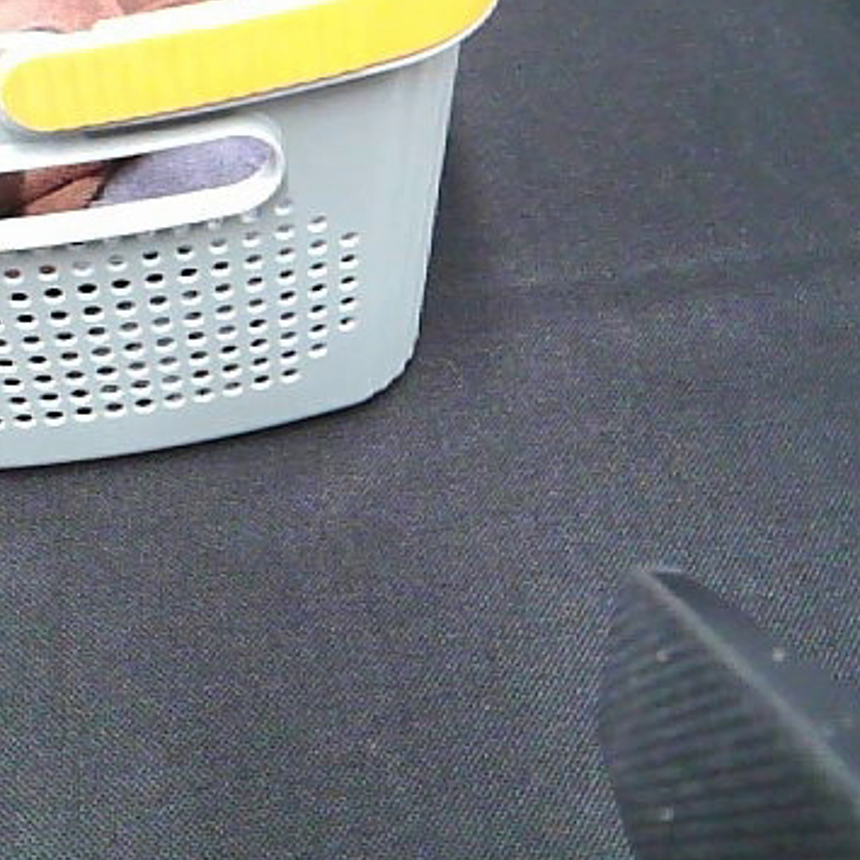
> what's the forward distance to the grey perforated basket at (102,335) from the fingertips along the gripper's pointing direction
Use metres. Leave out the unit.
0.254
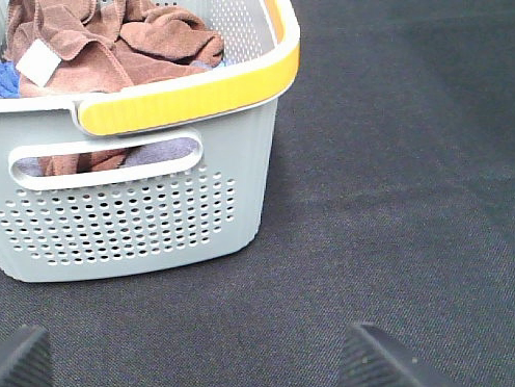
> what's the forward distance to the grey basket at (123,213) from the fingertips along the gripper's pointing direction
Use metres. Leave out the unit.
0.250
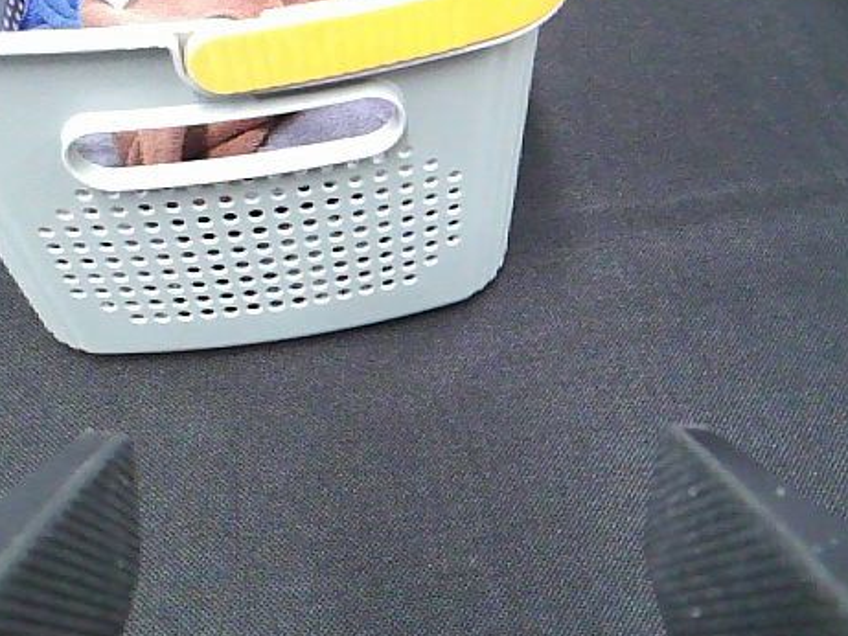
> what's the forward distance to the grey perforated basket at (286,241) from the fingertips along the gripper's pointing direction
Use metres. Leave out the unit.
0.257
